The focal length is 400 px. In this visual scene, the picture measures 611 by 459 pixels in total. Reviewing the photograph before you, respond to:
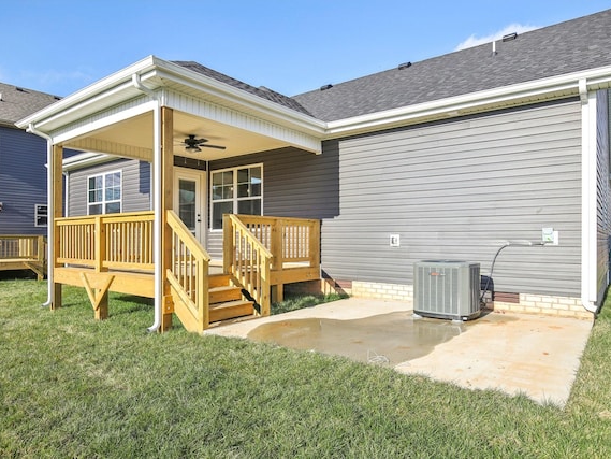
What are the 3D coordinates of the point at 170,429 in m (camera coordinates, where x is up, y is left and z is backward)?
(-1.14, 0.77, -2.30)

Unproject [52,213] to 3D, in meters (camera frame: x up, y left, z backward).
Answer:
(0.27, 4.23, -6.74)

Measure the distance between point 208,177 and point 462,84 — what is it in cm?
572

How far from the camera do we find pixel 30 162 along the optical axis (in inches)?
562

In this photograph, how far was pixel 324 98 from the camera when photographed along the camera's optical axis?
30.0ft

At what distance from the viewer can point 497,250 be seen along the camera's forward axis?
5.75 meters

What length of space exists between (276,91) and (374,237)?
4.04m

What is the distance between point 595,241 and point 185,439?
17.1 feet

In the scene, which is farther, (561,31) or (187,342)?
(561,31)

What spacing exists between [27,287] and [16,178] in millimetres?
6967

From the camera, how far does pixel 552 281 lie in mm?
5338

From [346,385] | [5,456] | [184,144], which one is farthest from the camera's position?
[184,144]

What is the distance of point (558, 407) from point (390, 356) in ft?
4.62

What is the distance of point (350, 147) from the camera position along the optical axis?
23.9 feet

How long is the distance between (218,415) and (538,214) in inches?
194

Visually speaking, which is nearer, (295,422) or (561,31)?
(295,422)

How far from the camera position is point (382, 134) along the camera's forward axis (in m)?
6.88

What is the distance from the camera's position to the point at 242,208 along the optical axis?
8.83m

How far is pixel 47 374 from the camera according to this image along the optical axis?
10.7ft

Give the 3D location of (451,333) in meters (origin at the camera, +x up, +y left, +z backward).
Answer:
(-1.16, -1.63, -4.48)

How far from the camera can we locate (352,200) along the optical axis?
7231 mm

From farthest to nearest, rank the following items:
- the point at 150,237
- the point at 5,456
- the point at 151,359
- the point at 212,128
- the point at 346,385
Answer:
the point at 212,128 > the point at 150,237 > the point at 151,359 > the point at 346,385 > the point at 5,456

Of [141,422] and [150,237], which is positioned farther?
[150,237]
